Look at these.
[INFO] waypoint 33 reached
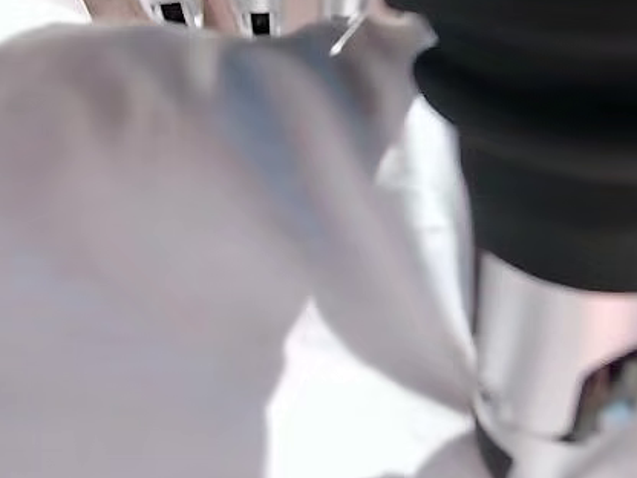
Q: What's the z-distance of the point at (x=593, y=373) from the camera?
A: The depth is 3.2 inches.
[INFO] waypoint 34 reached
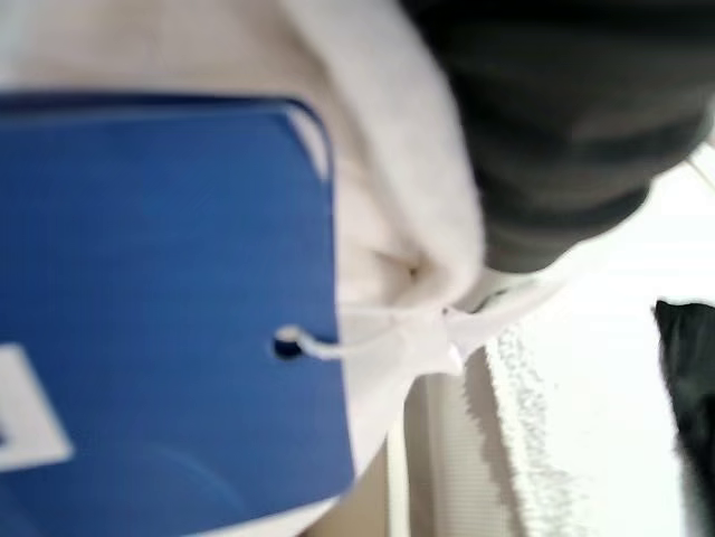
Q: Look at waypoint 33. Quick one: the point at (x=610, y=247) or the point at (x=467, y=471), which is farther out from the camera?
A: The point at (x=467, y=471).
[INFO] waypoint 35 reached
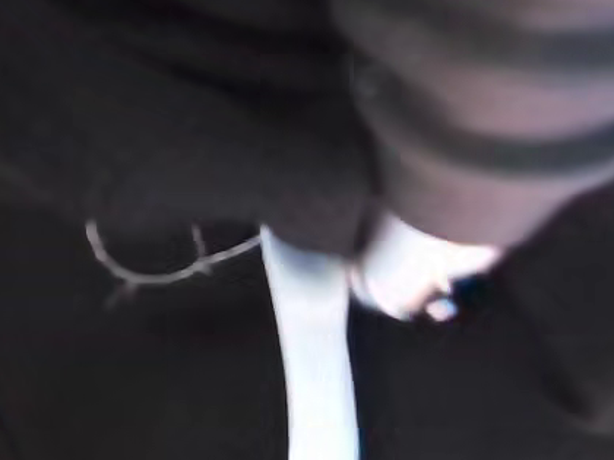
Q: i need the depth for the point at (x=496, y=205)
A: 3.1 inches from the camera.
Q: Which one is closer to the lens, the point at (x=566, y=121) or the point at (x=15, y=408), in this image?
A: The point at (x=566, y=121).
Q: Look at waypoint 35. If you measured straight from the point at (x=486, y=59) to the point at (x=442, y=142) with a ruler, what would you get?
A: Looks like 0.6 inches.
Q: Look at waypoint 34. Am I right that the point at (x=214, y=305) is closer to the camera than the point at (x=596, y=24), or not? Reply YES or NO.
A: NO
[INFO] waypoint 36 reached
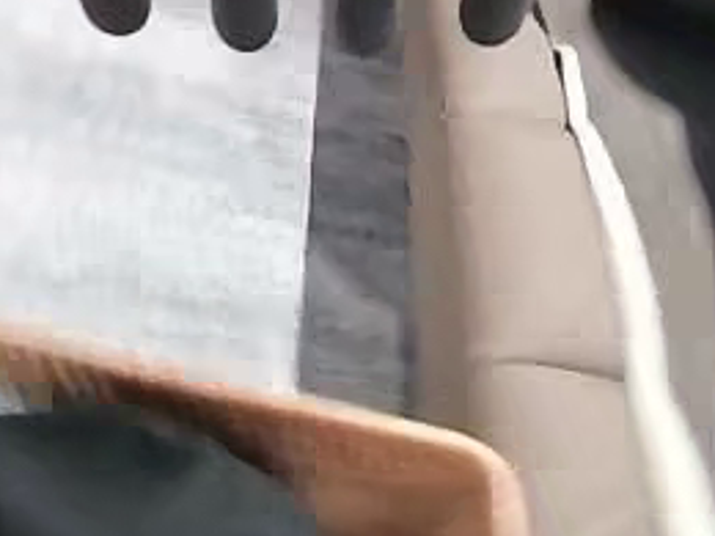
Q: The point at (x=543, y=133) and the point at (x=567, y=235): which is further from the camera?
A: That would be the point at (x=543, y=133).
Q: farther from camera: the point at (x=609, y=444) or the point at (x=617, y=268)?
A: The point at (x=617, y=268) is the more distant one.
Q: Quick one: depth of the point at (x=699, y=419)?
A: Its depth is about 19.5 inches.
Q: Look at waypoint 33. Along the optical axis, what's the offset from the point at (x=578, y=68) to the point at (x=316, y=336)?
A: Roughly 2.4 inches farther from the camera.
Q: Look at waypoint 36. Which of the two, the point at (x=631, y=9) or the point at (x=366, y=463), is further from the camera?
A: The point at (x=366, y=463) is the farther one.
